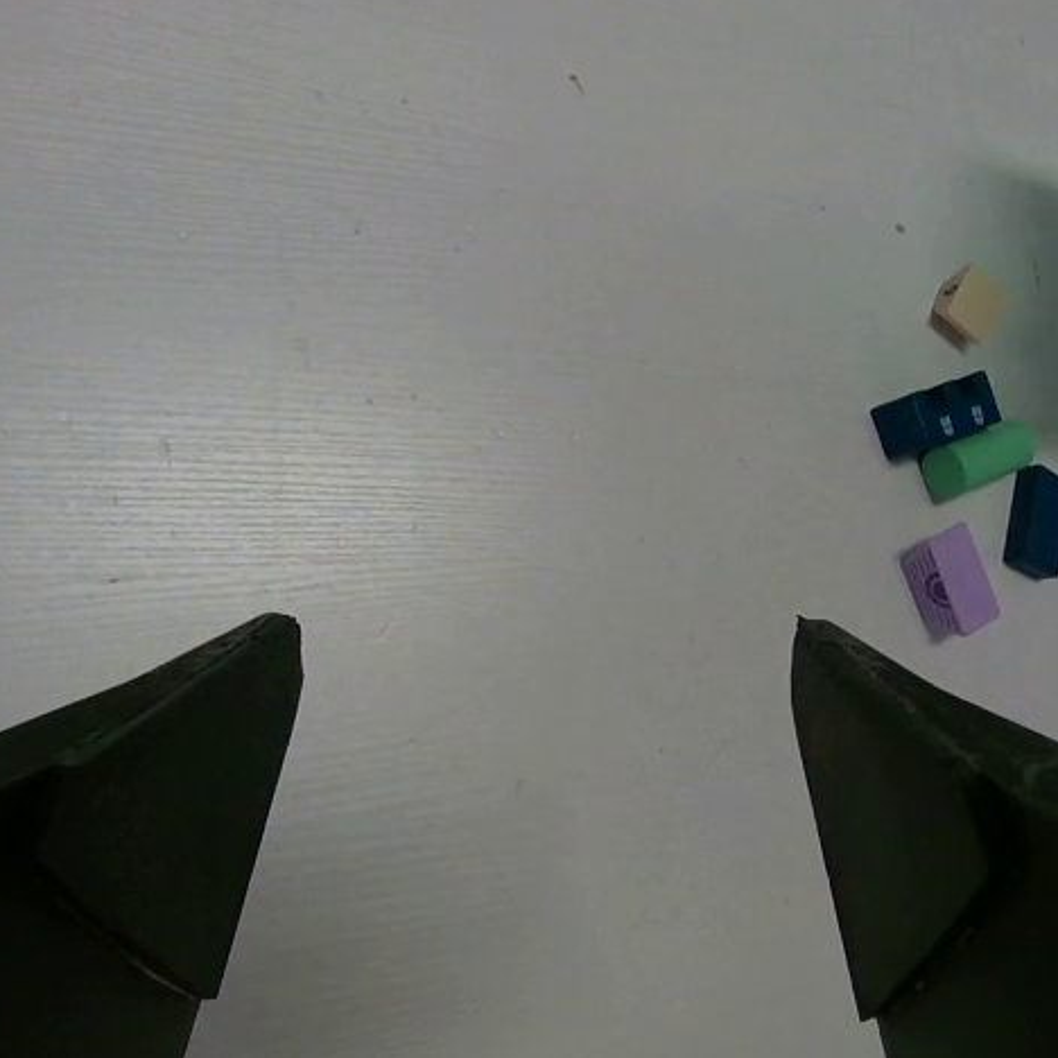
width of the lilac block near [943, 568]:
3.9 cm
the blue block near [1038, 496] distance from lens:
50.1 cm
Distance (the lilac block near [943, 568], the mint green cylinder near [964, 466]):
5.5 cm
